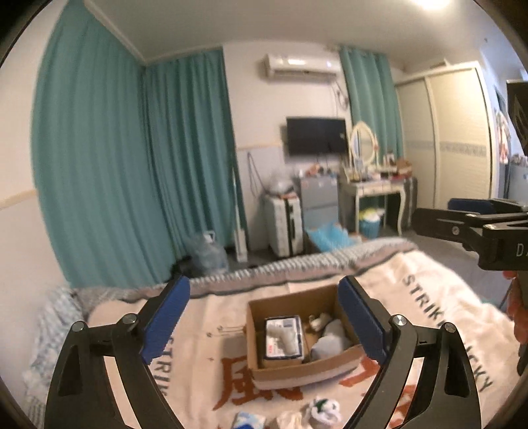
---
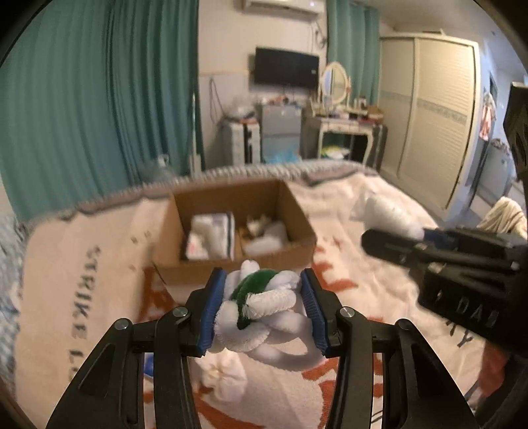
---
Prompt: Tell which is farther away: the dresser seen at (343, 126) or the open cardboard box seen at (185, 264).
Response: The dresser

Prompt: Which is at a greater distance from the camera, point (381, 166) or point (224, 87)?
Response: Point (381, 166)

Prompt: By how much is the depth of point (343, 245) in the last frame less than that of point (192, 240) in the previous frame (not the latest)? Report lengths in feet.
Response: 5.3 feet

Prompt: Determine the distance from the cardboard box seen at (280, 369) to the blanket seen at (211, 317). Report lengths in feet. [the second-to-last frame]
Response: 1.0 feet

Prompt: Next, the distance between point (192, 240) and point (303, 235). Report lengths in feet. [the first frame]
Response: 3.6 feet

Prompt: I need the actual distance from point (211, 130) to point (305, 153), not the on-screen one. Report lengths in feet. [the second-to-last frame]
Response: 3.5 feet

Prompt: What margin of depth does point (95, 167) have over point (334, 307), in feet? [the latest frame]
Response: 3.5 feet

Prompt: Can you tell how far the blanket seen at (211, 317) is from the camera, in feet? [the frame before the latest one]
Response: 1.7 feet

